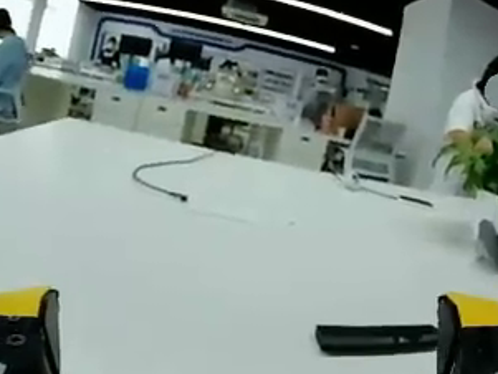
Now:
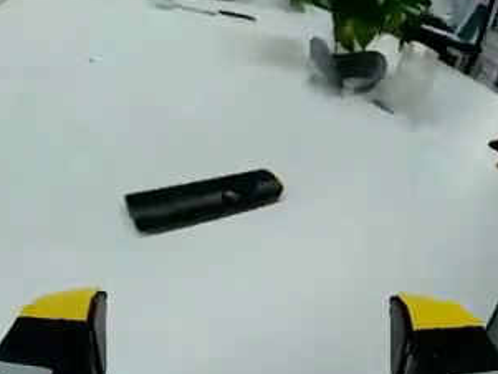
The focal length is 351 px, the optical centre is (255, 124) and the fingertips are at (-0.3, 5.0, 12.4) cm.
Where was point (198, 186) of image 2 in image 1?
[376, 329]
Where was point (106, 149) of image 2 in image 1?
[302, 292]
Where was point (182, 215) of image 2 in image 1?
[361, 347]
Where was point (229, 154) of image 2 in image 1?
[403, 308]
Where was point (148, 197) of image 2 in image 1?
[335, 330]
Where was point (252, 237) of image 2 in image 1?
out of view
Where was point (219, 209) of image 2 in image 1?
[392, 348]
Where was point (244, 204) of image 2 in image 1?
[412, 347]
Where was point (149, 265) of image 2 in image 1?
out of view
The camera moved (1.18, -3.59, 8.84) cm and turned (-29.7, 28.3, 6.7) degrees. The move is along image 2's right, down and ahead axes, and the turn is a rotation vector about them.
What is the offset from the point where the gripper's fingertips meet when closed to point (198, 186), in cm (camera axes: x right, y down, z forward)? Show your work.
Match in image 1: (376, 329)
Lens distortion: too large to triangulate
Depth ≈ 30.9 cm
Right of the camera = (x − centre x) × depth / focal length = (198 − 255) × 30.9 / 351 = -5.0 cm
Down from the camera = (y − centre y) × depth / focal length = (186 − 124) × 30.9 / 351 = 5.5 cm
Offset = (right, down, depth) − fingertips = (-5.0, 5.5, 30.9) − (-0.3, 5.0, 12.4) = (-4.7, 0.5, 18.5) cm
Is that point where the fingertips would close? no
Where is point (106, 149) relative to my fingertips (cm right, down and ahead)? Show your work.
Match in image 1: (302, 292)
Lens distortion: too large to triangulate
Depth ≈ 33.4 cm
Right of the camera ≈ -15.1 cm
Down from the camera ≈ 2.6 cm
Offset = (right, down, depth) − fingertips = (-15.1, 2.6, 33.4) − (-0.3, 5.0, 12.4) = (-14.8, -2.4, 21.0) cm
Is that point where the fingertips would close? no
